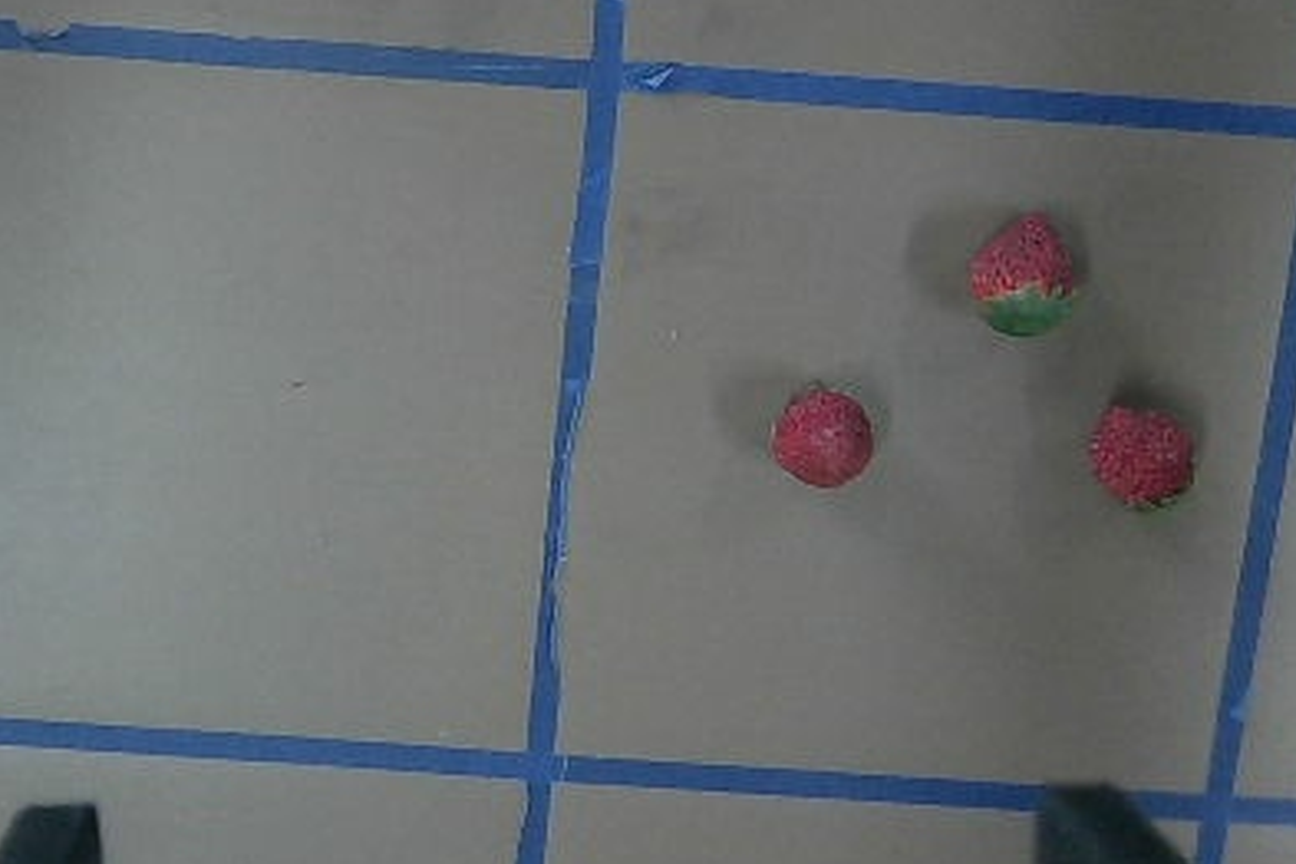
Tell me the width of the small red green-capped strawberry at [1020, 272] in the real world. (Unit: cm)
~3.2 cm
i need the depth for the small red green-capped strawberry at [1020, 272]
(Unit: cm)
~47.7 cm
